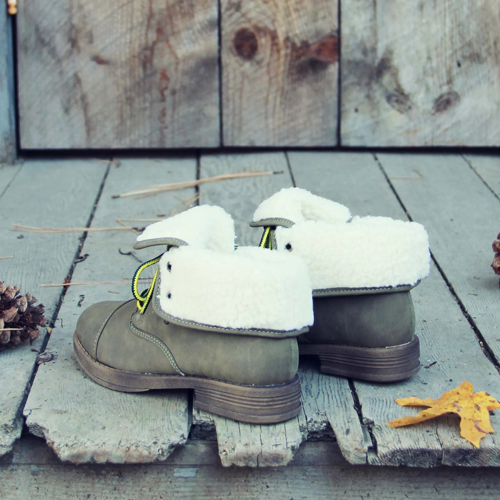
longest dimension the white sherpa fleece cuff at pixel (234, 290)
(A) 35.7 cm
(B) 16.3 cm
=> B
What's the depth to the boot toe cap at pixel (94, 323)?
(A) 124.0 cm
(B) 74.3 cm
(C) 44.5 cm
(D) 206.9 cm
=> A
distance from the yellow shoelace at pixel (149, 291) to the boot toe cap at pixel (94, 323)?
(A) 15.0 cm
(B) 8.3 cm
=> B
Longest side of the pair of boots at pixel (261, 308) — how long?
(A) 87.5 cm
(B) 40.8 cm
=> B
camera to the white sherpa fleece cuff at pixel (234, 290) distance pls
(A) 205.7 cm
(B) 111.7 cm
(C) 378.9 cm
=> B
